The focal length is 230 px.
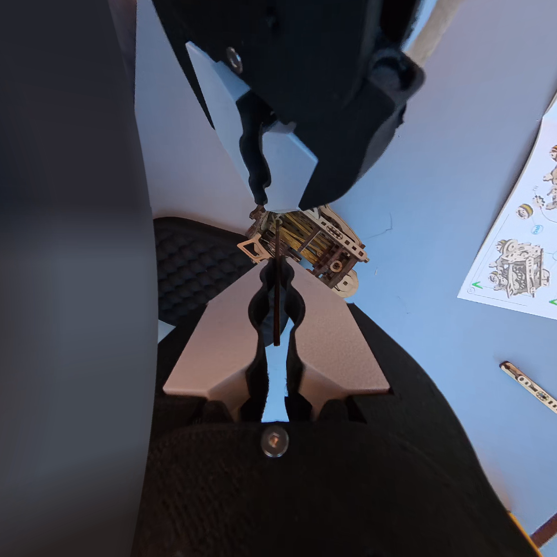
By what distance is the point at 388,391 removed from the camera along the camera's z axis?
64 millimetres

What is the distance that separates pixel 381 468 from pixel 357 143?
0.073 meters

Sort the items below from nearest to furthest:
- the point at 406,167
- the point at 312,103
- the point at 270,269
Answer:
the point at 312,103 → the point at 270,269 → the point at 406,167

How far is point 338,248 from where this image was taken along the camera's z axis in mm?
166

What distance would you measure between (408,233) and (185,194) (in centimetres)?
22.5

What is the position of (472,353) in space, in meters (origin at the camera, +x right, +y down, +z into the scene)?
(0.203, 0.078, 0.244)

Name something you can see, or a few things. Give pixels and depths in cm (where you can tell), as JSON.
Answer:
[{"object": "thin rod", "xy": [276, 289]}, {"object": "wooden model", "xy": [313, 241], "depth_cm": 17.4}]

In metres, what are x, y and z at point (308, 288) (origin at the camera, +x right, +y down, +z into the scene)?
(0.013, 0.004, 0.104)

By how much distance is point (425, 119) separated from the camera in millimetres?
191

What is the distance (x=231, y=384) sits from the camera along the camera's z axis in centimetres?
6.6

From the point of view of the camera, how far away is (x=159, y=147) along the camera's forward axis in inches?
9.20

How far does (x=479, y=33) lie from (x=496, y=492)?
48.0 centimetres

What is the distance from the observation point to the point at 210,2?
0.056 m

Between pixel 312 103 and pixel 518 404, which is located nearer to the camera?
pixel 312 103

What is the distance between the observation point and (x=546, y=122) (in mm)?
177

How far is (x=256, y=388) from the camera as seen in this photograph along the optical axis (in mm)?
75

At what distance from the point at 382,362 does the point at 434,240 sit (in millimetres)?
195

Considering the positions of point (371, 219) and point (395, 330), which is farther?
point (395, 330)
